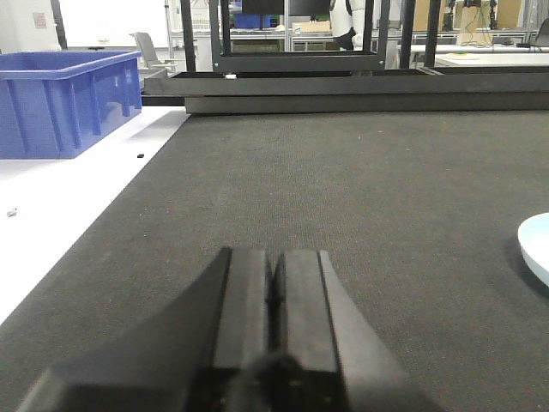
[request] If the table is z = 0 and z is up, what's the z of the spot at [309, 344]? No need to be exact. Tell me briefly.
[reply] Its height is 159 millimeters.
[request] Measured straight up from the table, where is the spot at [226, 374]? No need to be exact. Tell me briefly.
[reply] It's 161 millimeters up.
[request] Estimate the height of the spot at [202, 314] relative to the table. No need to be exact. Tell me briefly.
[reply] It's 161 millimeters up.
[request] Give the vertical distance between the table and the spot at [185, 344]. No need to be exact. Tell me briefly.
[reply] Its height is 164 millimeters.
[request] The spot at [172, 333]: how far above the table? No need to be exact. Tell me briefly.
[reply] It's 163 millimeters up.
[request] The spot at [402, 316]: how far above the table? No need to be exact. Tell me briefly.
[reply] Its height is 0 millimeters.
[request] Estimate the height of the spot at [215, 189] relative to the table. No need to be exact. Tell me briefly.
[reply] It's 0 millimeters up.
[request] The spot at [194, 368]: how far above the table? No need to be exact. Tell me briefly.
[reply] It's 166 millimeters up.
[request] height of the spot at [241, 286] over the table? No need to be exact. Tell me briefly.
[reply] It's 160 millimeters up.
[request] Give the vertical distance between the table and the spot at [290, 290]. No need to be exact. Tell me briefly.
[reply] It's 158 millimeters up.
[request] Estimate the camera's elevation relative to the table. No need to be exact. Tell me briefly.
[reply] The camera is at 216 millimeters.
